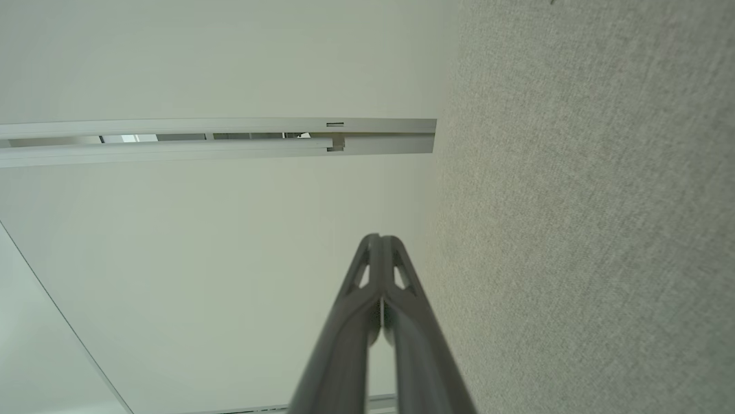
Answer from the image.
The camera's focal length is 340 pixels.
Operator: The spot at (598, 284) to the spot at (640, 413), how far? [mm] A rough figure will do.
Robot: 57 millimetres
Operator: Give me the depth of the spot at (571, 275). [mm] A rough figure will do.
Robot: 182 millimetres
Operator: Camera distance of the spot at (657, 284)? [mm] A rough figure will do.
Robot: 132 millimetres
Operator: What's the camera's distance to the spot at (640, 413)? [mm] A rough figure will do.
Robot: 139 millimetres
